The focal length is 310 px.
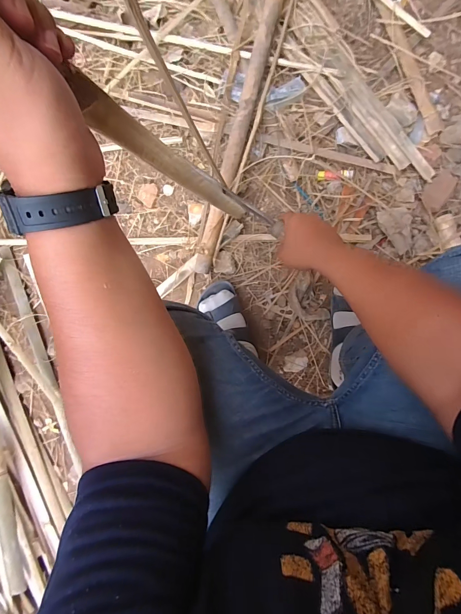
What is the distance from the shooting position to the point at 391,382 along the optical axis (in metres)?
0.369

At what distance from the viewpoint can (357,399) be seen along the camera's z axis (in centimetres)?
40.0

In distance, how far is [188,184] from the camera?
1.382 feet

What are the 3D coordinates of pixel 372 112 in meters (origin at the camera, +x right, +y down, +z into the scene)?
(0.298, -0.408, 0.643)

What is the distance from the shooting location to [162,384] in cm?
23.8

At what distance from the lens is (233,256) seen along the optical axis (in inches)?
27.92

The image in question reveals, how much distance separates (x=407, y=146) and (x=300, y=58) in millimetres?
290

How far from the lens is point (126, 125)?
27.3 centimetres

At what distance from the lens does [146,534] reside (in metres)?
0.199

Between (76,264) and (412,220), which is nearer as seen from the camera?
(76,264)

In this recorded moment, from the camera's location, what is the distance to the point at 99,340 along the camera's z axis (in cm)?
21.6

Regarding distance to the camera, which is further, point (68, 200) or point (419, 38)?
point (419, 38)

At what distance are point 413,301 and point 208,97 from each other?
0.655 m

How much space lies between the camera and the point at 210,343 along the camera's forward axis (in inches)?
13.75

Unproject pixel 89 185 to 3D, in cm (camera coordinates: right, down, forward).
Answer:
(-9.1, -7.8, 19.7)

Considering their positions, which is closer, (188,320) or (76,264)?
(76,264)

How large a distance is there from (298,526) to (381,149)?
69.4 centimetres

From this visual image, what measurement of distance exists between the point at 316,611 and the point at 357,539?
0.207ft

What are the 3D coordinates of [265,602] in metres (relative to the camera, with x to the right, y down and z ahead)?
(0.021, 0.179, 0.186)

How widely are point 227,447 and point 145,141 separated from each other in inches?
13.08

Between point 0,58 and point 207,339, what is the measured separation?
0.889 ft

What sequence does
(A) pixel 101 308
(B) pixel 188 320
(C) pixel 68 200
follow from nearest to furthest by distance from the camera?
(C) pixel 68 200 < (A) pixel 101 308 < (B) pixel 188 320

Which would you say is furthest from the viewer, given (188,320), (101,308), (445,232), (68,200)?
(445,232)
